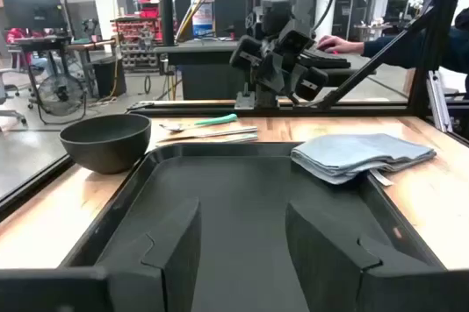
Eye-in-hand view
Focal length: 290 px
Moving the grey cloth napkin @ (x=335, y=156) the greatest distance sideways to touch a side border, which border, right or left, would it touch? Answer: left
If the camera pans right, does the bowl @ (x=112, y=141) leave the frame earlier or later than whatever is at the centre right now? Answer: earlier
